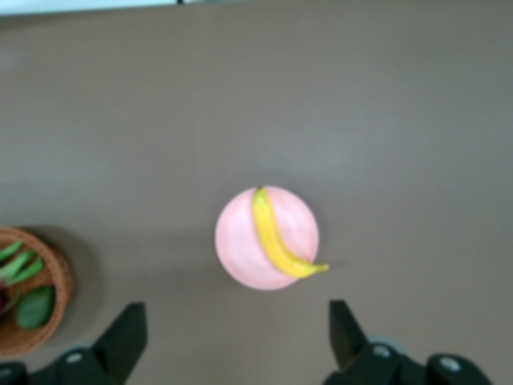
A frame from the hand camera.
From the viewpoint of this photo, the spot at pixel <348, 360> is 0.116 metres away.
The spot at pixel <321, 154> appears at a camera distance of 0.614 metres.
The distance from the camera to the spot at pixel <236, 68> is 0.618 metres.
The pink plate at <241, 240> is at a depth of 0.613 metres.
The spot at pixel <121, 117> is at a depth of 0.629 metres.
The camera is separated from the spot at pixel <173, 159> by 0.626 metres.
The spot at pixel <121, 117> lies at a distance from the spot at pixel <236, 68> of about 0.253 metres.
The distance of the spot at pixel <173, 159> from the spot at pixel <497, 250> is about 0.666 metres.
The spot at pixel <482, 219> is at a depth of 0.603 metres.
